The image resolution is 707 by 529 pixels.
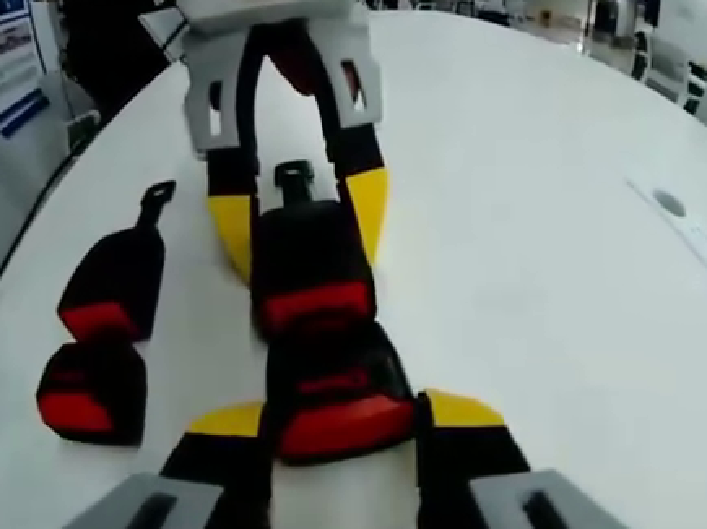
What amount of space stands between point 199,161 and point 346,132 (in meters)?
0.19

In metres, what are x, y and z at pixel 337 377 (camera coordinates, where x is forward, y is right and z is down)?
(0.107, -0.005, 0.037)

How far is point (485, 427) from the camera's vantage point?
8.1 centimetres

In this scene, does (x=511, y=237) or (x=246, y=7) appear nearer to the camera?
(x=246, y=7)

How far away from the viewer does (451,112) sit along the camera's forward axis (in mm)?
324

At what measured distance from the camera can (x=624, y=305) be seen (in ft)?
0.49

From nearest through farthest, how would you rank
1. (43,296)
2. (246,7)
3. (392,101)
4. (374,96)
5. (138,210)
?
(246,7)
(374,96)
(43,296)
(138,210)
(392,101)

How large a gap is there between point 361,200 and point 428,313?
62 millimetres

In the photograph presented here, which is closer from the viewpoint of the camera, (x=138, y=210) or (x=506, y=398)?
(x=506, y=398)

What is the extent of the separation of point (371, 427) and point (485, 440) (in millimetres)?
39

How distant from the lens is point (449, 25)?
2.944ft

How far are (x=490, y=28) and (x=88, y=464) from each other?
1350 millimetres

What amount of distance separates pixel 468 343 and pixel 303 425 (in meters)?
0.08

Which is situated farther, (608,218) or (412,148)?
(412,148)

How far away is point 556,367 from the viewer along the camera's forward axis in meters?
0.13

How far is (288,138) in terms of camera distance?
29.4cm

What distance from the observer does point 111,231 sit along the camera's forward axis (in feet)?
0.70

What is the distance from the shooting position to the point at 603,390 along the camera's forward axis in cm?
11.9

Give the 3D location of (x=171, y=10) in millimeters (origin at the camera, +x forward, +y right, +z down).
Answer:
(842, -643, -910)

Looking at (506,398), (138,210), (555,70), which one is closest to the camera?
(506,398)

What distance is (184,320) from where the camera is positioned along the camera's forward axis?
0.16m

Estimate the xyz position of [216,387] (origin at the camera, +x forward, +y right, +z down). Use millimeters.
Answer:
(133, -58, 54)

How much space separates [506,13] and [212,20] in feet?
20.53
